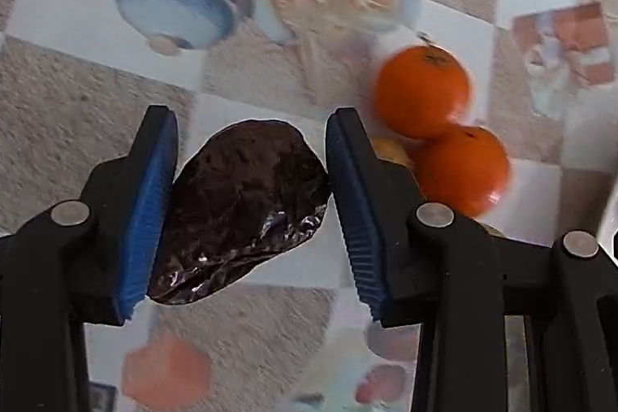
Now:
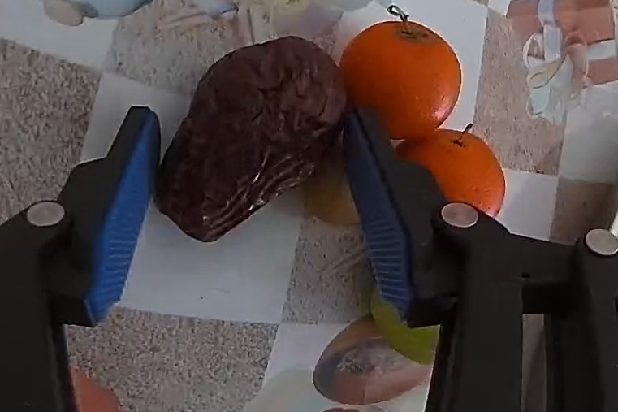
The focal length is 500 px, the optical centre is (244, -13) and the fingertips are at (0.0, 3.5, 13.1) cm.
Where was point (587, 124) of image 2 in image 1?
[585, 120]
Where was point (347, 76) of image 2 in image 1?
[384, 87]
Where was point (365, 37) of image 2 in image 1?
[397, 56]
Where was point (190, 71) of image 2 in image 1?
[263, 88]
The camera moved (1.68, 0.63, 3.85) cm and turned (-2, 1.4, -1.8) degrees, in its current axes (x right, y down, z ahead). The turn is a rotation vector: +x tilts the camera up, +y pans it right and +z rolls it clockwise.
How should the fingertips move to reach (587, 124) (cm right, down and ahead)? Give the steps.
In image 1: (585, 120)
Lens distortion: too large to triangulate
Estimated depth ≈ 20.1 cm
Right of the camera ≈ 17.2 cm
Down from the camera ≈ 6.9 cm
Offset = (right, down, depth) - fingertips = (17.2, 6.9, 20.1) - (0.0, 3.5, 13.1) = (17.2, 3.4, 7.0) cm
Between the fingers? no
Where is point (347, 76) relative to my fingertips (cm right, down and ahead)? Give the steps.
In image 1: (384, 87)
Lens distortion: too large to triangulate
Estimated depth ≈ 13.7 cm
Right of the camera = (x - centre x) × depth / focal length = (347 - 244) × 13.7 / 500 = 2.8 cm
Down from the camera = (y - centre y) × depth / focal length = (76 - (-13)) × 13.7 / 500 = 2.4 cm
Offset = (right, down, depth) - fingertips = (2.8, 2.4, 13.7) - (0.0, 3.5, 13.1) = (2.8, -1.1, 0.6) cm
Between the fingers? maybe
